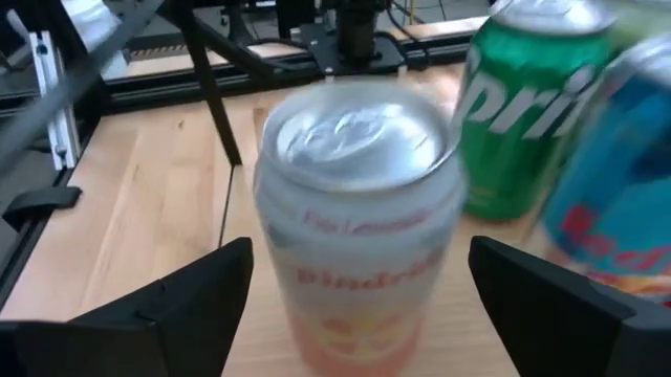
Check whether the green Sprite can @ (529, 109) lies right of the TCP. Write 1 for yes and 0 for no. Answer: 1
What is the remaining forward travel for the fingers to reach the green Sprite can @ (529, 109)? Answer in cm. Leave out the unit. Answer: 7.0
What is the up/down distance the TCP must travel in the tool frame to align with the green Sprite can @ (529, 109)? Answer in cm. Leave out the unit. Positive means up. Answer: 3.5
